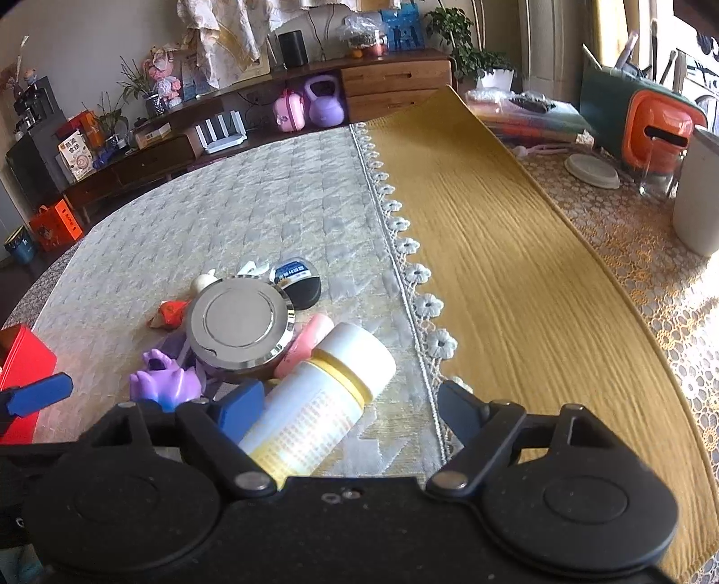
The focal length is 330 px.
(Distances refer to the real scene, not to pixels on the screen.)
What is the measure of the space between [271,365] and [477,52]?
1.646 m

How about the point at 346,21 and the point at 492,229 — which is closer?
the point at 492,229

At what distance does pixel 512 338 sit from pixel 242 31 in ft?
6.004

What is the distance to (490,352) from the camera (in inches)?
8.12

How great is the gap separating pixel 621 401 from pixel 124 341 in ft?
1.354

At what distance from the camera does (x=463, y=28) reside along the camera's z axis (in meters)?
1.118

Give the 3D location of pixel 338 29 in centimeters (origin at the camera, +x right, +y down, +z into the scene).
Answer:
(-7.0, -133.5, 120.2)

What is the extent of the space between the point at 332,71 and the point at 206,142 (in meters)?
0.806

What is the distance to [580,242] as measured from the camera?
25.9 centimetres

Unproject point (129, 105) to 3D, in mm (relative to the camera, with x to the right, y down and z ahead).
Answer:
(-1439, -1295, 1505)

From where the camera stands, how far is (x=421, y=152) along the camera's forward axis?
416 mm

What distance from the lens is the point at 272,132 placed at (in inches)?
61.58

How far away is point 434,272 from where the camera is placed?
26.2 centimetres

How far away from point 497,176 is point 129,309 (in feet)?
1.446

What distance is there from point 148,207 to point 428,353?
0.504 metres

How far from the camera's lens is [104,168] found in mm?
1506

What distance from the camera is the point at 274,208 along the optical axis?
372 mm

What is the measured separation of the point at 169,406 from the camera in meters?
0.171

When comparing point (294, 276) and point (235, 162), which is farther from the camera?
point (235, 162)

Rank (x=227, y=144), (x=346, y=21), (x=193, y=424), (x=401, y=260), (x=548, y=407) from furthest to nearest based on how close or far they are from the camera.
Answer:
(x=227, y=144)
(x=346, y=21)
(x=401, y=260)
(x=548, y=407)
(x=193, y=424)

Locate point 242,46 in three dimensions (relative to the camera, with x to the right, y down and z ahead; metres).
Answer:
(-0.565, -1.330, 1.258)

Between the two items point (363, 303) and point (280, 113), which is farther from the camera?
point (280, 113)

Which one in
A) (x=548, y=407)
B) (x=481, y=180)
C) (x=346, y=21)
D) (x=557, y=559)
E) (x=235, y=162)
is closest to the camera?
(x=557, y=559)
